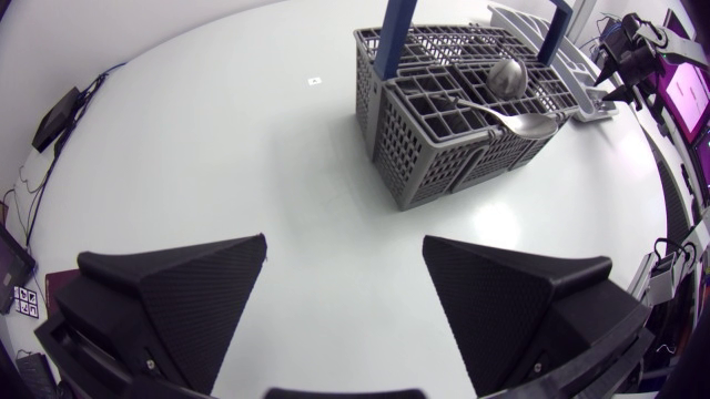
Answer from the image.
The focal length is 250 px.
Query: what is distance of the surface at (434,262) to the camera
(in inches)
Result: 4.1
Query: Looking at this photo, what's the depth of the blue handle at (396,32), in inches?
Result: 5.5
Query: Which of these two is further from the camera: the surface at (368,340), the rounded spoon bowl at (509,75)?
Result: surface at (368,340)
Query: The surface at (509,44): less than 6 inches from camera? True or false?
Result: false
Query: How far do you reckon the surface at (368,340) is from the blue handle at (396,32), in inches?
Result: 9.7
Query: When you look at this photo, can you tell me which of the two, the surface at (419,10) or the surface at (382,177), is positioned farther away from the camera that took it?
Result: surface at (419,10)
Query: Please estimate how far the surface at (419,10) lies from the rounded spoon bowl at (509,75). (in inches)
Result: 18.2
